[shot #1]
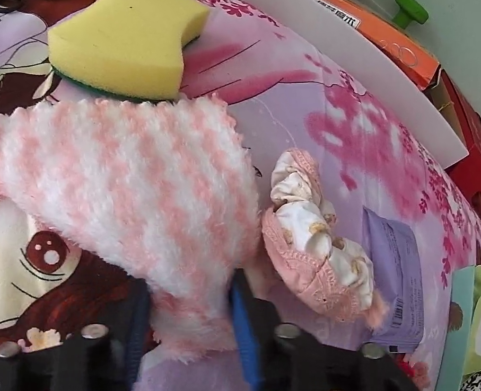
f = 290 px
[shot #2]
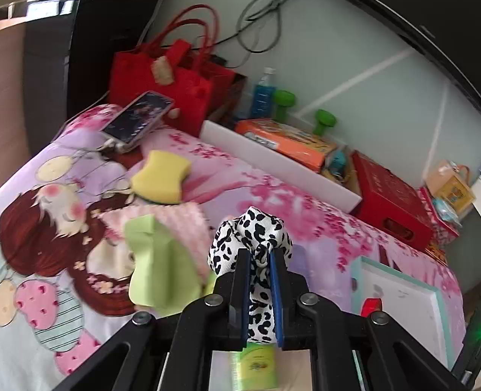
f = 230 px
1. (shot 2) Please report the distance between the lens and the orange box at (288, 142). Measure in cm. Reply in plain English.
The range from the camera to the orange box at (288, 142) is 52.0 centimetres.
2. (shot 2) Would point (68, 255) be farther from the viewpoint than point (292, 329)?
yes
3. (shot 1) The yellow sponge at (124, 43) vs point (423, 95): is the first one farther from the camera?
no
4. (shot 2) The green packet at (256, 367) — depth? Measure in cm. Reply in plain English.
The distance between the camera and the green packet at (256, 367) comes out to 19.8 centimetres.
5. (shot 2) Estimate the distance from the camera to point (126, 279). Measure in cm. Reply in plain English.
From the lens, point (126, 279) is about 24.1 centimetres away.
